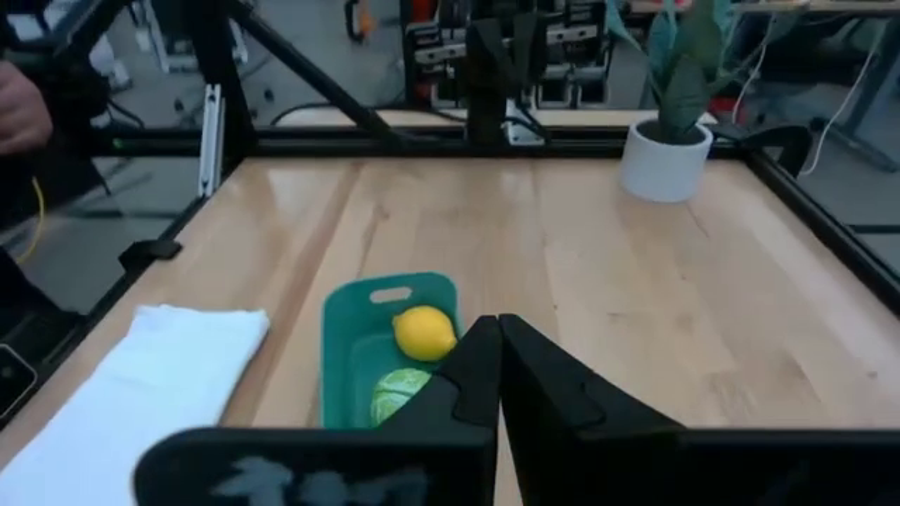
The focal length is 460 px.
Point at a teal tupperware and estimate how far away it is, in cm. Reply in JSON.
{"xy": [360, 350], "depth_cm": 37.8}
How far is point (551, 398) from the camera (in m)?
0.065
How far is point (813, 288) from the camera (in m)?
0.429
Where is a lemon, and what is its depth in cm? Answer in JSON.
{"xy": [423, 328], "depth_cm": 35.0}
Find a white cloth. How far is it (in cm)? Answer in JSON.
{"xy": [155, 392], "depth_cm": 34.4}
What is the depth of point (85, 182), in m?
2.194
